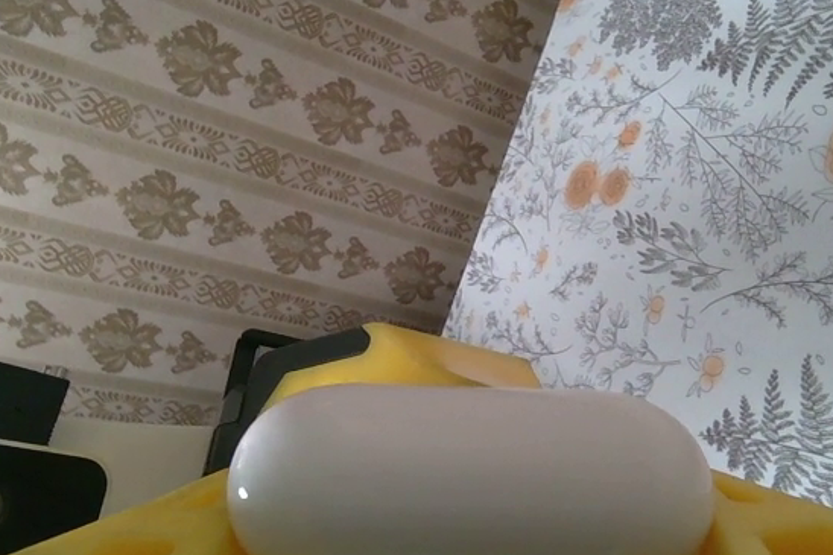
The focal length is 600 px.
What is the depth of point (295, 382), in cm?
11.7
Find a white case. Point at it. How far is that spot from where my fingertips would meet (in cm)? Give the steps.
Where the fingertips would meet: at (466, 499), depth ≈ 9.3 cm
White case: at (470, 494), depth ≈ 6.4 cm
Ahead = object depth - fingertip depth = 6.4 - 9.3 = -2.9 cm
Right of the fingertips ≈ 0.0 cm
Down from the fingertips ≈ -1.2 cm
Total distance = √(ahead² + right² + down²) = √((-2.9)² + 0.0² + (-1.2)²) = 3.1 cm
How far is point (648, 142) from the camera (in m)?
0.41
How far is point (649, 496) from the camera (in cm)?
6.5
